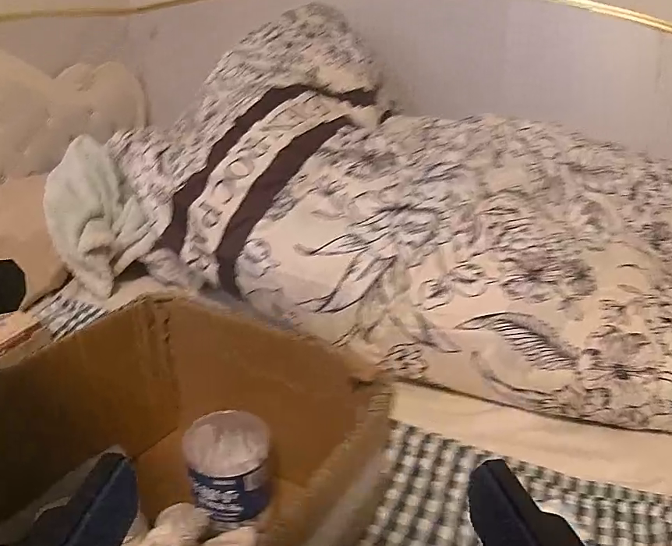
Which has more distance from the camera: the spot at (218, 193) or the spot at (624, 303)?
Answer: The spot at (218, 193).
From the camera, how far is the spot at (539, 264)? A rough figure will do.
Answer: 50 cm.
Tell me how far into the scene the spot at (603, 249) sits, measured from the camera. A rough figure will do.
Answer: 55 cm.
